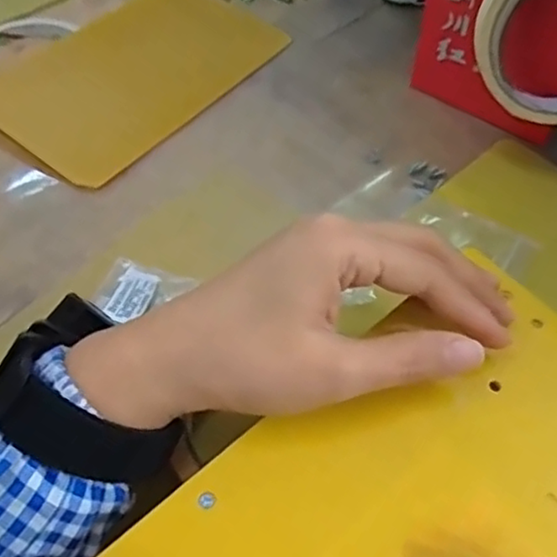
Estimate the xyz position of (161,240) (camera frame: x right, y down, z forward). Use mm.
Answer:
(-67, -22, 380)

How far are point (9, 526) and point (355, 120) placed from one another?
31.7 cm

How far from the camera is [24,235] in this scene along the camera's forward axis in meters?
0.380

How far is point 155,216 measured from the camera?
15.27 inches

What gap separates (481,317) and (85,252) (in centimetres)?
22.5

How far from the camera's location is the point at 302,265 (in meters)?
0.230

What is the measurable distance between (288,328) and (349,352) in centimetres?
2.3

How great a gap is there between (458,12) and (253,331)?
275 millimetres

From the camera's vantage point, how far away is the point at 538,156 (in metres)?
0.414

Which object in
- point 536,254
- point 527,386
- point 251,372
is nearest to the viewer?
point 251,372

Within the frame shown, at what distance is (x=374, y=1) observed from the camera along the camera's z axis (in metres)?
0.515

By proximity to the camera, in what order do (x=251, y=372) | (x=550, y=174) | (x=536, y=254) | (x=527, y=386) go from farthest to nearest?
(x=550, y=174), (x=536, y=254), (x=527, y=386), (x=251, y=372)

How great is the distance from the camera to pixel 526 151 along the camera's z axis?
16.40 inches

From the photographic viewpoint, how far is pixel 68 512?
0.729ft

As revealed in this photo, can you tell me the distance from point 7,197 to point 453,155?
274 mm

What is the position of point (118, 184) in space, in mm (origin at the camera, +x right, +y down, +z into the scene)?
(-96, -57, 401)

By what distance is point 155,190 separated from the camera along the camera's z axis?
399mm

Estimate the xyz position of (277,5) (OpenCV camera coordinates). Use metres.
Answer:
(0.000, -0.214, 0.520)

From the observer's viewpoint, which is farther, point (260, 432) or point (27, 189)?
point (27, 189)

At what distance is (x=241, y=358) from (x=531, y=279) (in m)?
0.198

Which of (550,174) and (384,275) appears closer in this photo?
(384,275)

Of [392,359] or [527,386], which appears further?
[527,386]

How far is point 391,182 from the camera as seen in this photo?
0.399 m
